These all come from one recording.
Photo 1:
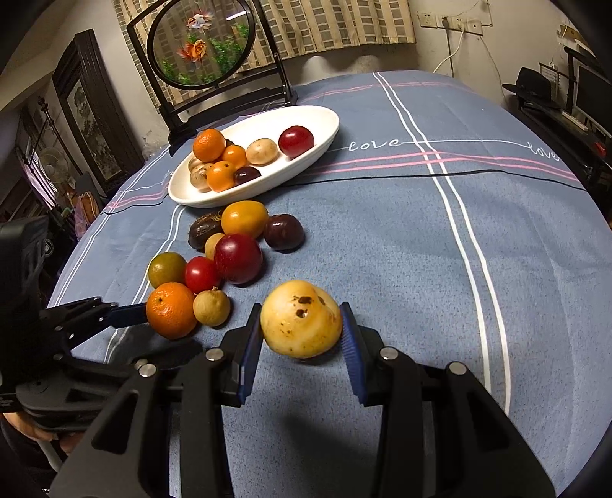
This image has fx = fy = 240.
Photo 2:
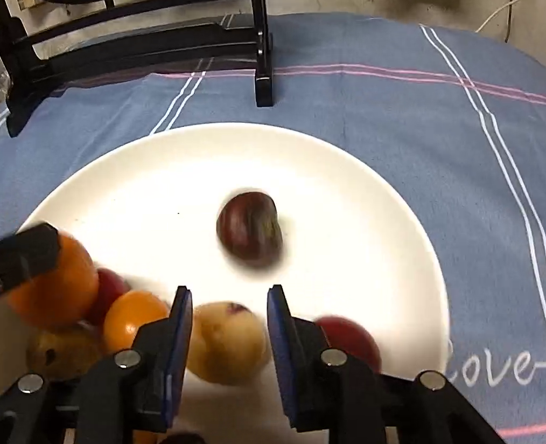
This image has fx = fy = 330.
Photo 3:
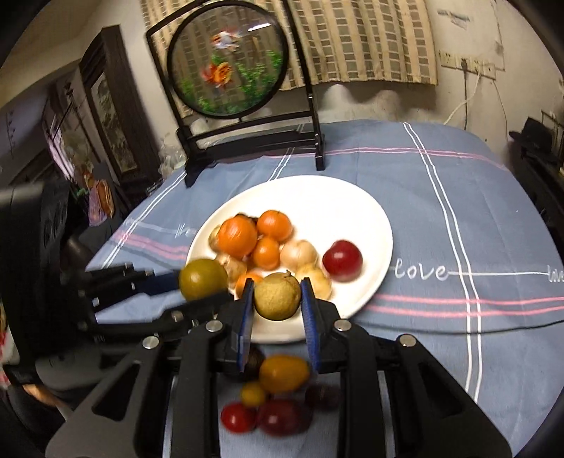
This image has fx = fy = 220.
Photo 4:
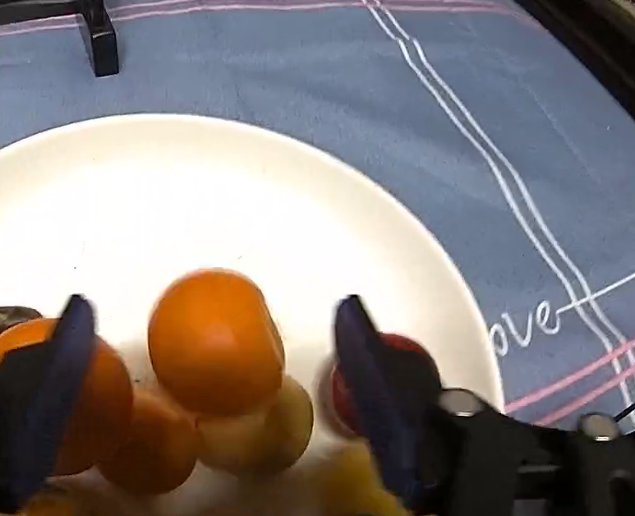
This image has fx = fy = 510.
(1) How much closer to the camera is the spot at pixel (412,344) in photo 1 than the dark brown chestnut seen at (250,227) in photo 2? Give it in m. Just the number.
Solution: 0.050
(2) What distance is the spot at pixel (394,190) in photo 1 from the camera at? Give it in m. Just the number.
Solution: 0.194
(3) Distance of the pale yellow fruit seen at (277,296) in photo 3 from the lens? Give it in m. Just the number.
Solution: 0.103
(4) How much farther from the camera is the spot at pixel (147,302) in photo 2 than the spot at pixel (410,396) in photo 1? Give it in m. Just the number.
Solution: 0.089
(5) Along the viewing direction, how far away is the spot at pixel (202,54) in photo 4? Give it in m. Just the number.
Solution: 0.306
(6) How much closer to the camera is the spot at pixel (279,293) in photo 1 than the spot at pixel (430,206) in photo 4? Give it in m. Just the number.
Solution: 0.174
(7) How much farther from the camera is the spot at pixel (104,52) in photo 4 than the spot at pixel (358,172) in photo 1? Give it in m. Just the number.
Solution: 0.054
